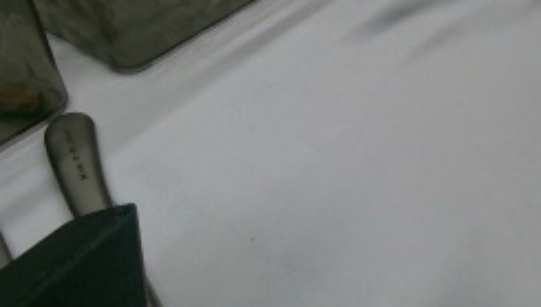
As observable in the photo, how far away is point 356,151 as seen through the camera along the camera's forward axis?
0.197 meters

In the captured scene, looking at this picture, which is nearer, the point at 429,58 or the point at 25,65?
the point at 25,65

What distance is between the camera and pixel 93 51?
0.232 meters

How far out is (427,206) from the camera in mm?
178

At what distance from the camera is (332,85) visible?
0.749 ft

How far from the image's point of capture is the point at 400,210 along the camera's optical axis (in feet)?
0.577

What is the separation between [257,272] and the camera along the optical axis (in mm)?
158

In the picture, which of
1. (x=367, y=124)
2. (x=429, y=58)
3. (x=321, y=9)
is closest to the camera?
(x=367, y=124)

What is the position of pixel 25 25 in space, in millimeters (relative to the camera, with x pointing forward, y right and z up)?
(183, -84, 44)

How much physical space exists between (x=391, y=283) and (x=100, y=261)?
4.26 inches

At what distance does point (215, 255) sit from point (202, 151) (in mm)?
49

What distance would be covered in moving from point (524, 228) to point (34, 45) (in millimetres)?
194

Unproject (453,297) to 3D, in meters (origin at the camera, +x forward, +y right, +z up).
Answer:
(0.151, 0.061, -0.048)

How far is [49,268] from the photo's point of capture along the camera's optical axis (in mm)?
66

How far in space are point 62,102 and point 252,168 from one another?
84mm

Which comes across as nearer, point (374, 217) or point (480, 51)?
point (374, 217)

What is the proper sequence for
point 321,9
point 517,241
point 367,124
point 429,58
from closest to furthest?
point 517,241 < point 367,124 < point 429,58 < point 321,9

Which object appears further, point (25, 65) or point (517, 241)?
point (25, 65)

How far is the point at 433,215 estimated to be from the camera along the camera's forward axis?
17.4 cm

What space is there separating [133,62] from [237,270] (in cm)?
11.5

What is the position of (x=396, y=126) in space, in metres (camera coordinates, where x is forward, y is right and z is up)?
(0.209, 0.056, 0.012)

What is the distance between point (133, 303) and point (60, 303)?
19 mm

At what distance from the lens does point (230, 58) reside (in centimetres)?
24.0
